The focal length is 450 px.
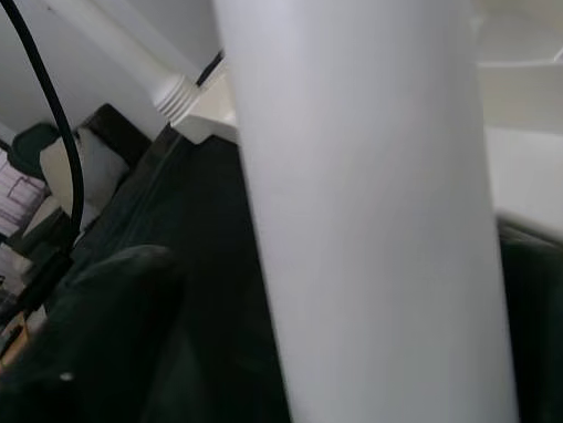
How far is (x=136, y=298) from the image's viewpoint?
7.4cm

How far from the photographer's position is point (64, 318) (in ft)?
0.216

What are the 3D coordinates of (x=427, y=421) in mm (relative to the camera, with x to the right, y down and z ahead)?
(20, 29, 62)

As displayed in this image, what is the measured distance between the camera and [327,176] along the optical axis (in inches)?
2.30

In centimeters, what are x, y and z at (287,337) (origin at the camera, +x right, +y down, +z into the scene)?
(0.1, 1.9, 6.7)

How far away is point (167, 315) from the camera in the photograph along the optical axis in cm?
8.0

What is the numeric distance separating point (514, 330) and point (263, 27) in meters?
0.058

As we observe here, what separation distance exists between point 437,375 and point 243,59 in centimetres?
5.3

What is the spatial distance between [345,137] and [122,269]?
47mm

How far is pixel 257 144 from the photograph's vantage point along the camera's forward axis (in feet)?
0.216

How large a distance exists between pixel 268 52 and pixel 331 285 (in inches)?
1.32

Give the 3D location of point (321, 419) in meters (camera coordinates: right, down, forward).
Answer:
(0.006, 0.030, 0.064)

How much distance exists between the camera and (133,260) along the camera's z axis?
0.083 meters

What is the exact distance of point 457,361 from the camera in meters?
0.062

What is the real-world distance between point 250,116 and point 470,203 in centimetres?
3.4

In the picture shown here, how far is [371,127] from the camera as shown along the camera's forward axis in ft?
0.188

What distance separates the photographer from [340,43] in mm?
58

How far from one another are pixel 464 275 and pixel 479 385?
16 mm
